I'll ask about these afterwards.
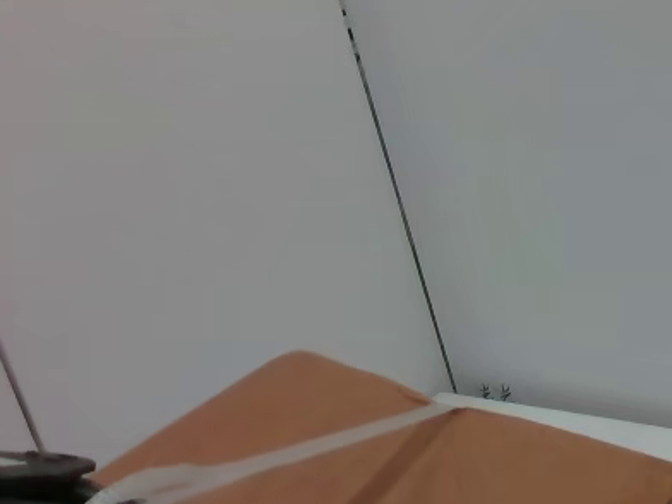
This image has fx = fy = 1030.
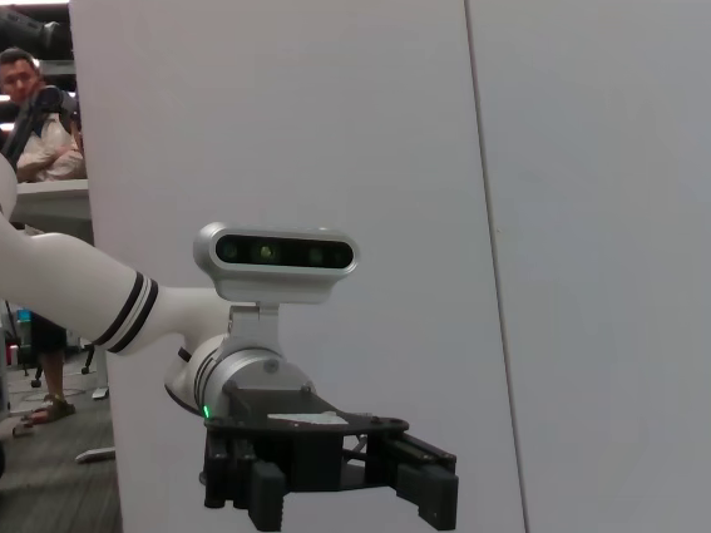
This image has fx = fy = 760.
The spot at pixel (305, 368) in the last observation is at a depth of 31.8 in.
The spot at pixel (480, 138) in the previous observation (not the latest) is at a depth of 35.2 in.
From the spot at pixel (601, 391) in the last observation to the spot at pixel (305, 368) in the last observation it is 13.1 in.
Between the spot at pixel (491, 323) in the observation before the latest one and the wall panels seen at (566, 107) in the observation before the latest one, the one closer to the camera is the wall panels seen at (566, 107) in the observation before the latest one.
